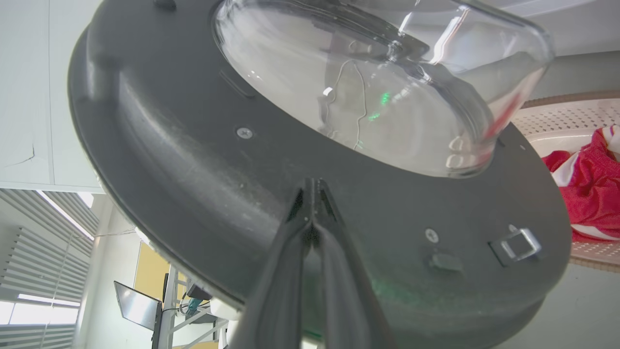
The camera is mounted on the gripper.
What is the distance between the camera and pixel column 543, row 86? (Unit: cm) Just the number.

47.3

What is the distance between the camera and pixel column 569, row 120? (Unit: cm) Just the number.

39.6

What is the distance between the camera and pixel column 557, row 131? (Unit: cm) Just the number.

43.6

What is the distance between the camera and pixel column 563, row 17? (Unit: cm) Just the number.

30.1

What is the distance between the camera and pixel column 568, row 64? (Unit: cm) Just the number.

43.0

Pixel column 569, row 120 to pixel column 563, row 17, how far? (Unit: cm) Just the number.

18.7

